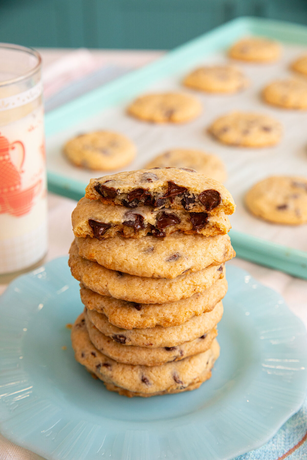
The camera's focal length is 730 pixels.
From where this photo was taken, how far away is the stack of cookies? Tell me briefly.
I'd estimate 13.1 inches.
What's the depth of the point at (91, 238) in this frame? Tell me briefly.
The camera is 13.4 inches from the point at (91, 238).
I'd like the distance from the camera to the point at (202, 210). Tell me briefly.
That's 12.9 inches.
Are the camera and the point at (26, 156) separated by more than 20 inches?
Nope.
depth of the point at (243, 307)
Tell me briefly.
16.0 inches or so.
